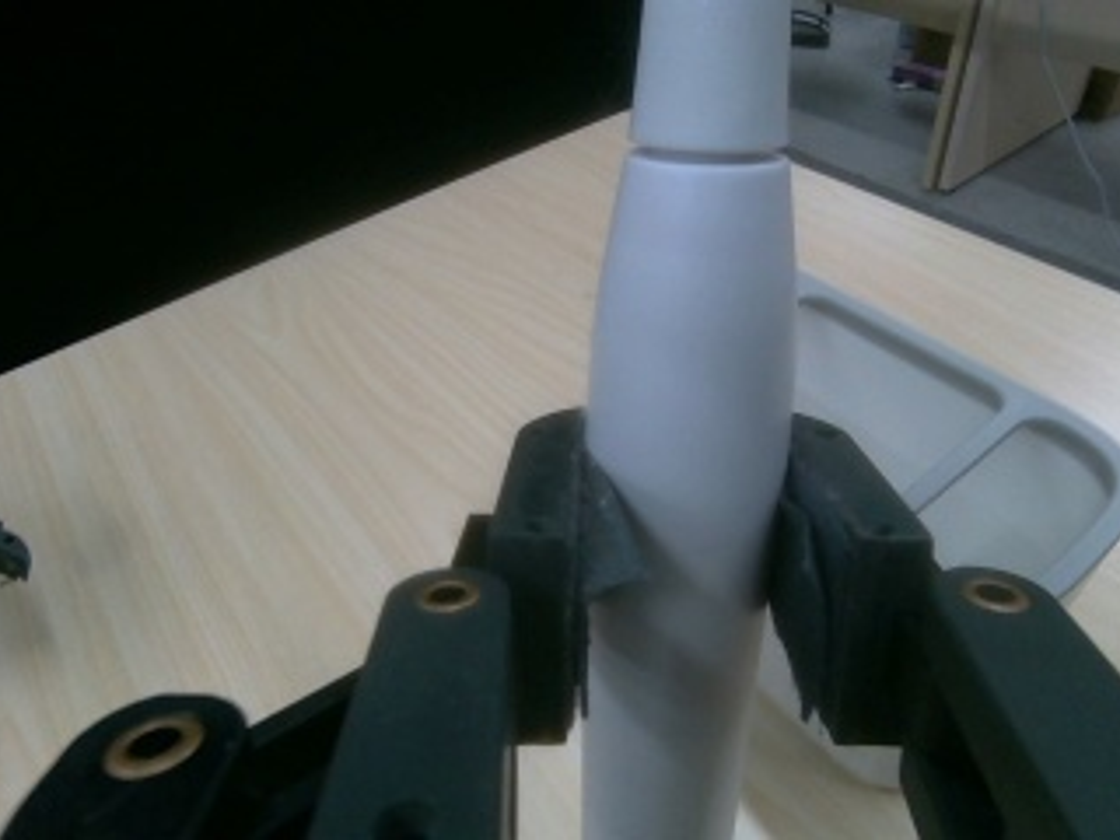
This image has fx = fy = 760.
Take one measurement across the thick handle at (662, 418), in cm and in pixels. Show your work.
Real span ≈ 2.4 cm
Endpoints: (585, 416), (788, 423)
Apparent span = √((788 - 585)² + (423 - 416)²) = 203 px
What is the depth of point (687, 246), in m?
0.078
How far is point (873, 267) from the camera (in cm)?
43.4
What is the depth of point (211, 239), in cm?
81.5
